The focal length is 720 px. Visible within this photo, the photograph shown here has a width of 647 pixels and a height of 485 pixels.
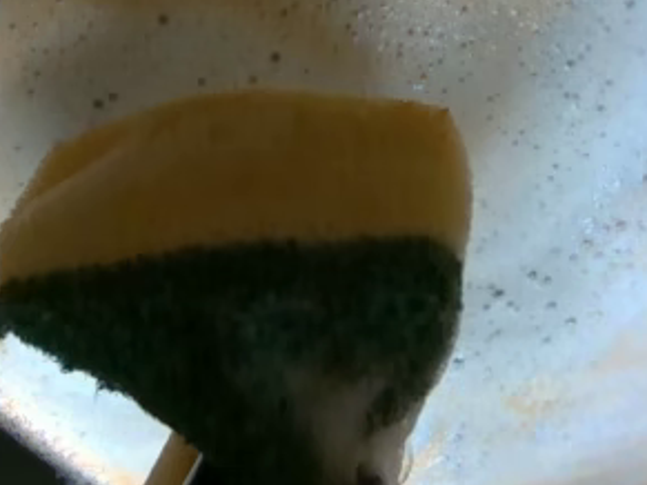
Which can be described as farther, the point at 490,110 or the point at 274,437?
the point at 490,110

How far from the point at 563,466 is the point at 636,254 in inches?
3.20

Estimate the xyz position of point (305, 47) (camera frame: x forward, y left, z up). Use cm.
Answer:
(11.5, 0.3, 3.2)

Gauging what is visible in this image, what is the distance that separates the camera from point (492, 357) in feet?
0.576

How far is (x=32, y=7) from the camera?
0.104 meters

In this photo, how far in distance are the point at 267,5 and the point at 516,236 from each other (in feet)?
0.236

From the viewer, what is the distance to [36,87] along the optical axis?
0.113 m

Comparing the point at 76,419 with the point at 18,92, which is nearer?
the point at 18,92

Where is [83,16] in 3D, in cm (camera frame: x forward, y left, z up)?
(10.6, 3.7, 3.5)

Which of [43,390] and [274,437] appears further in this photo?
[43,390]

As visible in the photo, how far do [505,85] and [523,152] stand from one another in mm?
16

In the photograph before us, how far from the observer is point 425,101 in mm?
125

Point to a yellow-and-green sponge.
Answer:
(232, 256)

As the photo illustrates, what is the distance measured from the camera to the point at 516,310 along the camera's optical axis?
0.543ft

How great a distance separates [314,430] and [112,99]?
0.070 meters

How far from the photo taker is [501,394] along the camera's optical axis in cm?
18.6

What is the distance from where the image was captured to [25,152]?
0.120m

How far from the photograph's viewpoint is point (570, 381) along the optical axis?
186 millimetres
